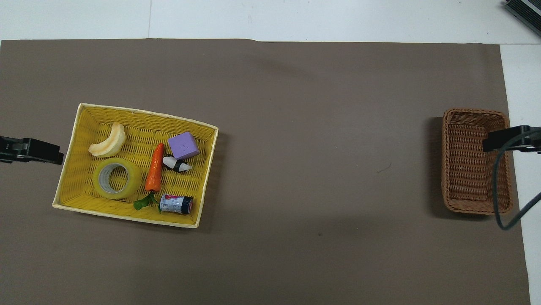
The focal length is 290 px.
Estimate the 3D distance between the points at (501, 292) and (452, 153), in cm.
42.3
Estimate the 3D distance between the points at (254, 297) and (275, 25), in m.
0.833
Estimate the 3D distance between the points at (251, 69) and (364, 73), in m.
0.360
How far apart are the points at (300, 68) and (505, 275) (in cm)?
85.8
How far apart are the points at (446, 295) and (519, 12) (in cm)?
92.2
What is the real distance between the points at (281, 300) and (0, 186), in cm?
88.9
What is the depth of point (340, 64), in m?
0.924
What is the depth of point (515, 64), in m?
0.927
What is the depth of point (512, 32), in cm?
94.4
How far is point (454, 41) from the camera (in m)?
0.939
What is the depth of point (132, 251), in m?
0.825
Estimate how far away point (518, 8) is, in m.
0.934
